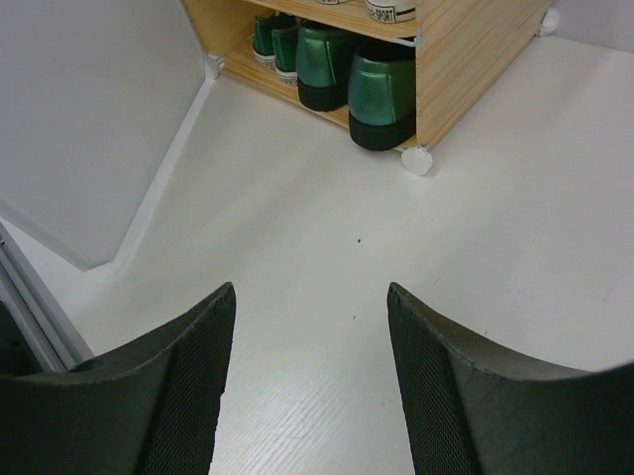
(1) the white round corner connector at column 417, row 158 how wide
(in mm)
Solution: about 34 millimetres
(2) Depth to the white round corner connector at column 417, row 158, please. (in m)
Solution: about 0.437 metres
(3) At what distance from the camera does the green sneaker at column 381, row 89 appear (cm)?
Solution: about 40.7 centimetres
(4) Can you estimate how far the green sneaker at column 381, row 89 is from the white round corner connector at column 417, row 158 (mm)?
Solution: about 87 millimetres
